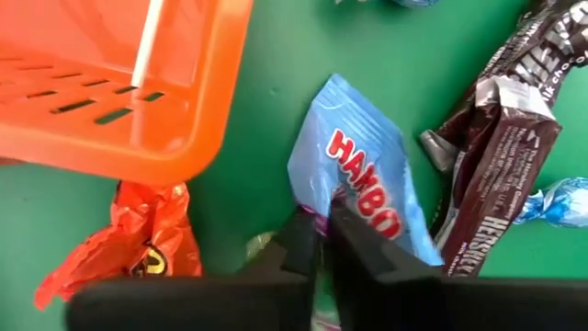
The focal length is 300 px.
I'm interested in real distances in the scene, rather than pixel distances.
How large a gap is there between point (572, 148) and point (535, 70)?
1.82 inches

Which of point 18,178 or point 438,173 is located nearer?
point 18,178

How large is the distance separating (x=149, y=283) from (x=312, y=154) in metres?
0.069

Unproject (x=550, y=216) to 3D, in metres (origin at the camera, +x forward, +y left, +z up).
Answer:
(0.115, -0.101, -0.020)

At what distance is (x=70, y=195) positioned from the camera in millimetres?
96

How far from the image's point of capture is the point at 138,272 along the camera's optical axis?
0.087 metres

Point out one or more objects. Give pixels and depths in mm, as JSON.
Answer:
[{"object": "orange tray", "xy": [111, 83], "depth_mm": 89}, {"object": "orange wrapped candy", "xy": [138, 240], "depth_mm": 87}, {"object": "light-blue Haribo packet", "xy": [368, 184], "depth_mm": 101}]

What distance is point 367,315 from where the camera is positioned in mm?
69

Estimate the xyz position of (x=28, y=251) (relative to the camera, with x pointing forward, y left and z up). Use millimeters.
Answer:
(98, 87, -29)

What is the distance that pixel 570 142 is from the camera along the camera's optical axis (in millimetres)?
118

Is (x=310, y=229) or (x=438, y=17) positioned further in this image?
(x=438, y=17)

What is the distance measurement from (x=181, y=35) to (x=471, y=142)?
0.335 ft

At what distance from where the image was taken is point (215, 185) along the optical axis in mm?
103

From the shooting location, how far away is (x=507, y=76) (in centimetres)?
9.6

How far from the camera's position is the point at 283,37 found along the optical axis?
0.097 meters

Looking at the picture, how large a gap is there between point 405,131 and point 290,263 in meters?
0.071

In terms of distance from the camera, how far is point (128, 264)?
8.7 centimetres

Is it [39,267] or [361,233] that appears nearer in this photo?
[361,233]
